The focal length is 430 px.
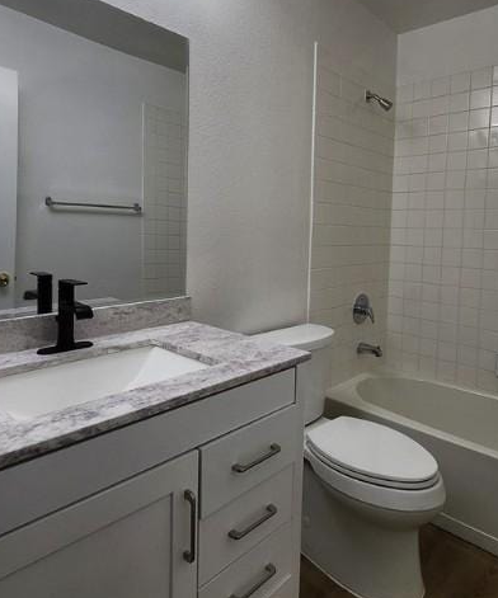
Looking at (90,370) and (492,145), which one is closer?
(90,370)

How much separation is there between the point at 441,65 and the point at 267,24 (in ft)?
3.78

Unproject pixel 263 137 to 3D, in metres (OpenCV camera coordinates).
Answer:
(0.06, -0.65, 1.65)

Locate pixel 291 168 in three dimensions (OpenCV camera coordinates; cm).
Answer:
(19, -58, 180)

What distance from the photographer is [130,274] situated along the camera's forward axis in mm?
1358

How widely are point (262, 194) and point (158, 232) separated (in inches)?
19.5

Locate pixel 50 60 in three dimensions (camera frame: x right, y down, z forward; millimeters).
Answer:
(-530, -643, 1105)

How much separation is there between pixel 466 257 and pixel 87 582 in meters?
2.12

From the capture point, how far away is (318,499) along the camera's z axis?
171 cm

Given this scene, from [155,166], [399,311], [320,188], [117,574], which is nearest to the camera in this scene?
[117,574]

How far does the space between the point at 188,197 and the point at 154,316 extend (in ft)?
1.36

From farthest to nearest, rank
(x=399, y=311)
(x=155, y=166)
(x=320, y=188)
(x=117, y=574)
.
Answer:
(x=399, y=311) > (x=320, y=188) > (x=155, y=166) > (x=117, y=574)

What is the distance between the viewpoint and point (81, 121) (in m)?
1.19

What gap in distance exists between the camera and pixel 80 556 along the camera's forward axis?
0.78 meters

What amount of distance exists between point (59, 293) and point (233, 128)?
85cm

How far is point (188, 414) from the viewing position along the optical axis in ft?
2.92

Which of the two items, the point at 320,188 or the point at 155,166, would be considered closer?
the point at 155,166

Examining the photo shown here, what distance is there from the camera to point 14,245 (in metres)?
1.12

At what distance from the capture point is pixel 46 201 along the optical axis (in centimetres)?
116

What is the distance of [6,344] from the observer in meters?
1.12

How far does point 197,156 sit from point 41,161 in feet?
1.65

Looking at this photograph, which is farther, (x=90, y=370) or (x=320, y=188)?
(x=320, y=188)

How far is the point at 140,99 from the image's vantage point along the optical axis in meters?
1.29
